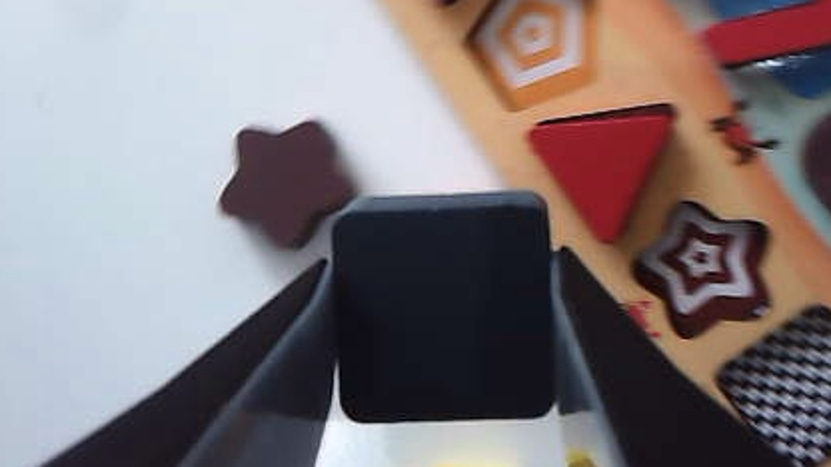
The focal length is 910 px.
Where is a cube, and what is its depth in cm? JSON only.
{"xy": [444, 306], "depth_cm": 11.7}
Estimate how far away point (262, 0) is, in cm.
25.8
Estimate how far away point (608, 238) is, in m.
0.238
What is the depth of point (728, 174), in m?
0.238
